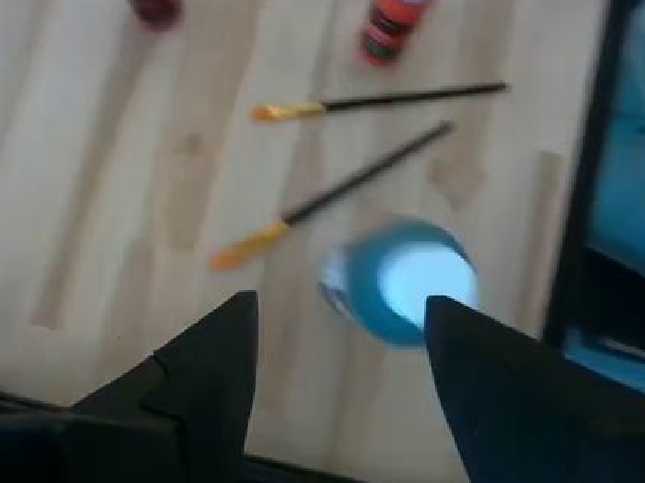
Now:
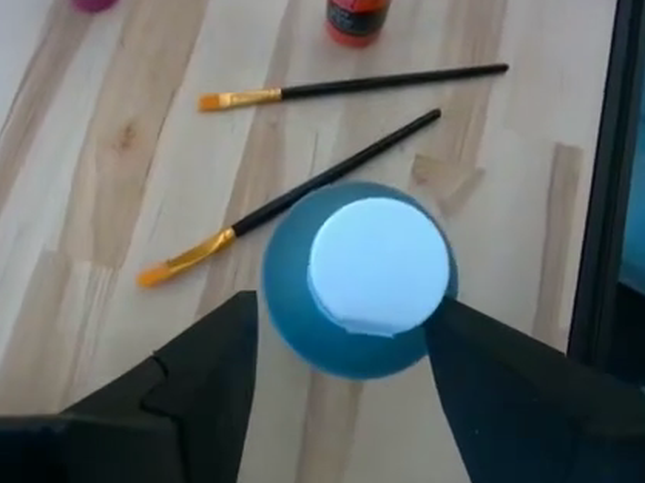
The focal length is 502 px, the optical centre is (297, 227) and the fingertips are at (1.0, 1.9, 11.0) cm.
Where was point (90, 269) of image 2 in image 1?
[169, 254]
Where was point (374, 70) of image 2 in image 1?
[398, 85]
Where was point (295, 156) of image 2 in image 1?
[333, 160]
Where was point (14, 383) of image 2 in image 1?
[115, 344]
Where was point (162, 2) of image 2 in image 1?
[220, 24]
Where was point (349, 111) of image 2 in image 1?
[378, 122]
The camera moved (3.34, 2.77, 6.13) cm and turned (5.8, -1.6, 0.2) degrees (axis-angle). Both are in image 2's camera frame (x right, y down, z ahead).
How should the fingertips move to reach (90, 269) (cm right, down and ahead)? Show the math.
Match in image 1: (169, 254)
Lens distortion: small
Corrected for the turn = (169, 254) rotated by (-5.8, 1.6, -0.2) degrees = (183, 305)
Shift in x = 183 − 90 = 93 px
Pixels from centre = 183 − 297 = -114 px
Depth = (focal length × move right − pixels from centre × move ahead) ÷ shift = (502 × 3.34 − (-114) × 6.13) ÷ 93 = (1676.68 − (-698.82)) ÷ 93 = 2375.5 ÷ 93 = 25.5 cm
Right of the camera = (x − centre x) × depth ÷ focal length = (90 − 297) × 25.5 ÷ 502 = -10.5 cm
Down from the camera = (y − centre y) × depth ÷ focal length = (269 − 227) × 25.5 ÷ 502 = 2.1 cm
From the fingertips = (right, down, depth) − fingertips = (-10.5, 2.1, 25.5) − (1.0, 1.9, 11.0) = (-11.5, 0.2, 14.5) cm
Between the fingers? no
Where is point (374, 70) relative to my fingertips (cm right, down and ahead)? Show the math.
Match in image 1: (398, 85)
Lens distortion: small
Corrected for the turn = (398, 85) rotated by (-5.8, 1.6, -0.2) degrees = (410, 137)
Shift in y = 137 − 70 = 67 px
Pixels from centre = 137 − 227 = -90 px
Depth = (focal length × move down − pixels from centre × move ahead) ÷ shift = (502 × 2.77 − (-90) × 6.13) ÷ 67 = (1390.54 − (-551.7)) ÷ 67 = 1942.24 ÷ 67 = 29.0 cm
Right of the camera = (x − centre x) × depth ÷ focal length = (374 − 297) × 29.0 ÷ 502 = 4.4 cm
Down from the camera = (y − centre y) × depth ÷ focal length = (70 − 227) × 29.0 ÷ 502 = -9.1 cm
From the fingertips = (right, down, depth) − fingertips = (4.4, -9.1, 29.0) − (1.0, 1.9, 11.0) = (3.4, -11.0, 18.0) cm
Between the fingers? no
